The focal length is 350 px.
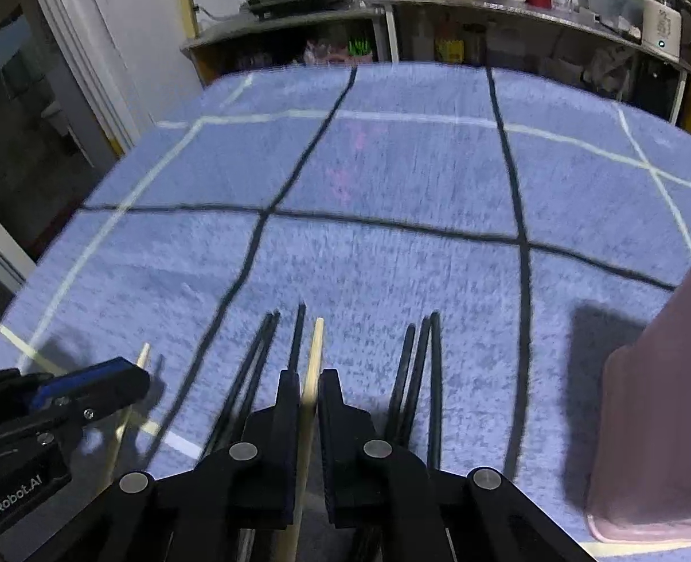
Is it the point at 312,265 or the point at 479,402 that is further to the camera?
the point at 312,265

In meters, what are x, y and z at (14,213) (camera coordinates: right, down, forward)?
(-2.597, -0.584, 1.847)

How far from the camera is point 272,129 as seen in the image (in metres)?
0.32

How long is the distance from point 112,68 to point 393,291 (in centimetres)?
117.9

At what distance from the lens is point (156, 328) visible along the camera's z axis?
0.19 meters

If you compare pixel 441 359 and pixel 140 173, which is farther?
pixel 140 173

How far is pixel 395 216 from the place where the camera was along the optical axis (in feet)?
0.72

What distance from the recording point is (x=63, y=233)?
0.28 metres

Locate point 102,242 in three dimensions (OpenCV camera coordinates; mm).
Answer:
(-207, -35, 250)

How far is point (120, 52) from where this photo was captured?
0.77 m

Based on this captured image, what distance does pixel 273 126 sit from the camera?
0.32 metres

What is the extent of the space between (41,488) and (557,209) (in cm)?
29.5

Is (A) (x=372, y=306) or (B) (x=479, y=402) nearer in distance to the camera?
(B) (x=479, y=402)

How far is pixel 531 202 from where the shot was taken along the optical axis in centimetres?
21.1

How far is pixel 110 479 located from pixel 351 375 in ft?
0.46

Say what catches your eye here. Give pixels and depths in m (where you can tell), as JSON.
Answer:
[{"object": "cloth-covered table", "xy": [393, 264], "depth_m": 0.196}, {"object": "pink utensil holder", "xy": [674, 378]}]

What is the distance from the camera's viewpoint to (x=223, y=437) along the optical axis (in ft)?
0.48

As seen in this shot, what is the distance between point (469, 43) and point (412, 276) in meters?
1.33
